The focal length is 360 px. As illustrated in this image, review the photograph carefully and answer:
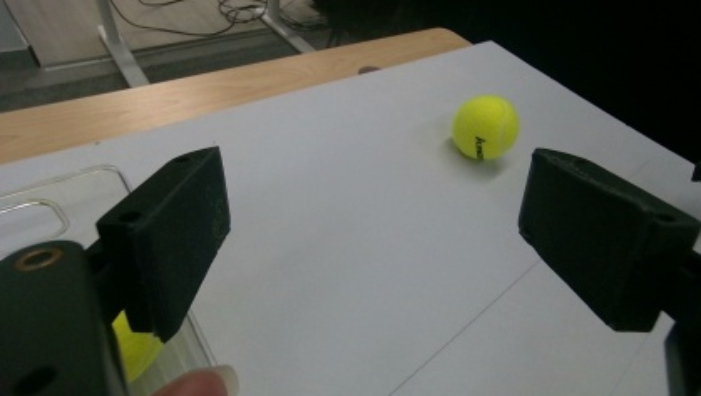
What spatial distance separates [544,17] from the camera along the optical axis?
3.727 feet

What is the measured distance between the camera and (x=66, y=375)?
0.145 feet

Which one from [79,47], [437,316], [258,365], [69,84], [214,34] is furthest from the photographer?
[214,34]

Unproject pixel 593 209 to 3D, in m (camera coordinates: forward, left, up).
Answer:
(0.077, -0.052, -0.003)

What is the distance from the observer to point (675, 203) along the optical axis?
1.341 ft

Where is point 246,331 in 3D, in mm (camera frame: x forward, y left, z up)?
(229, 66, -85)

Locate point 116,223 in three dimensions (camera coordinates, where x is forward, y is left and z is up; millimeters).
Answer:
(65, 42, -5)

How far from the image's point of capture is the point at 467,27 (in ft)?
4.638

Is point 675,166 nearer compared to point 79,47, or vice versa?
point 675,166

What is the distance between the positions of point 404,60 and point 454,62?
0.249 ft

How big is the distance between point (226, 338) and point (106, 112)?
0.283m

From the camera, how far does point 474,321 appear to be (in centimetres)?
26.4

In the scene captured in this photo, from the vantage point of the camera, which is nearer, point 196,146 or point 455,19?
point 196,146

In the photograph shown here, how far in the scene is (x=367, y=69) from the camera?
1.728 ft

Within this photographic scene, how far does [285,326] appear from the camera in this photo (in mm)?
236

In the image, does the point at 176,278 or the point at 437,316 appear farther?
the point at 437,316

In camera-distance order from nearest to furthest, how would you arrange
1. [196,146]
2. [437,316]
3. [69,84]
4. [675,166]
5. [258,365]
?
[258,365] < [437,316] < [196,146] < [675,166] < [69,84]

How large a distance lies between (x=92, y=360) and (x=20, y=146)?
0.383 meters

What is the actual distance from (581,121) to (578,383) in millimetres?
378

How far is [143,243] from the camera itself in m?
0.066

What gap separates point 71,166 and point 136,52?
1.603 m

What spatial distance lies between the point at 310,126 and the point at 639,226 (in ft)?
1.108

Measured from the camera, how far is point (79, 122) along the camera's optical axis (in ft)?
1.151
